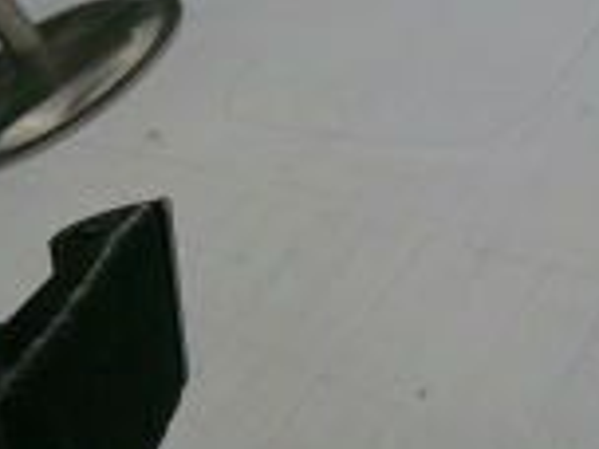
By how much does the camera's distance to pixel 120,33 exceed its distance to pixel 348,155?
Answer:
Looks like 153 mm.
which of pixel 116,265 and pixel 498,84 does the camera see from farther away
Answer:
It's pixel 498,84.
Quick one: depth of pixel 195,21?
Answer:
Roughly 420 mm.
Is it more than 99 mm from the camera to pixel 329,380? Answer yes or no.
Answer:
Yes.
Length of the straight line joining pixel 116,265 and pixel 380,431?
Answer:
roughly 118 mm
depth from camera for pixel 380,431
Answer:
Estimated at 193 mm.
